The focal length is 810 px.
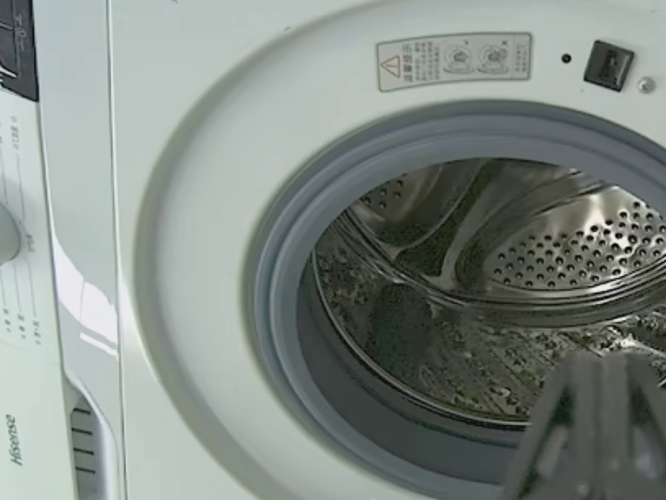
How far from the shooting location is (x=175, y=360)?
607 mm

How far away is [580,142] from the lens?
1.447 feet

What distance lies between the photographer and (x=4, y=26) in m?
0.489

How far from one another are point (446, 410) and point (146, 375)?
22.7 centimetres

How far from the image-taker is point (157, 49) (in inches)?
18.20

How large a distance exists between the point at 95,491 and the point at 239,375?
0.590ft

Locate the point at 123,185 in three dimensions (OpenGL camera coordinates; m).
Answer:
(-0.113, 0.035, -0.518)

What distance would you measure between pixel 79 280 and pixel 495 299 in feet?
1.746

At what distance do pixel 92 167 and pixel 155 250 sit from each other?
0.203 ft

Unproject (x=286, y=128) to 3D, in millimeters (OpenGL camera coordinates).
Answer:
(-23, 67, -484)

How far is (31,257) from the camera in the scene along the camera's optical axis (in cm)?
57.6

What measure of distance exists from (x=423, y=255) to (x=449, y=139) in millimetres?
523

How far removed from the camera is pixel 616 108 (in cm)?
42.6

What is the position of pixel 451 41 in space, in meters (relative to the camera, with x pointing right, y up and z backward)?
(0.060, 0.108, -0.431)

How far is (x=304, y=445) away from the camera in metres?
0.639

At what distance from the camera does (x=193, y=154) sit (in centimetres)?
50.4

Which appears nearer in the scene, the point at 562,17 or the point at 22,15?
the point at 562,17

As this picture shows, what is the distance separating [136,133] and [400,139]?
0.141m

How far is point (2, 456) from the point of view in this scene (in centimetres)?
70.6
